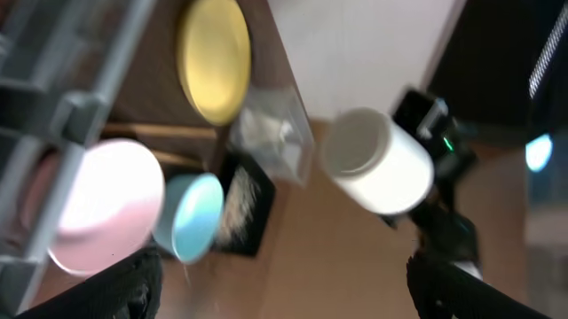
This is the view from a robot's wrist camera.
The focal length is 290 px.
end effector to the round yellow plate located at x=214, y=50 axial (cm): 39.0
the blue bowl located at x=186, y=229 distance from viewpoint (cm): 43.5
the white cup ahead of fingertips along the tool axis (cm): 10.5
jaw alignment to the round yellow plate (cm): 10.8 left; 3.1 up
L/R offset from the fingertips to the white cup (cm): 6.3 right
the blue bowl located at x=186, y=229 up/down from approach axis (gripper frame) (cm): 21.4 down
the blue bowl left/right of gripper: left
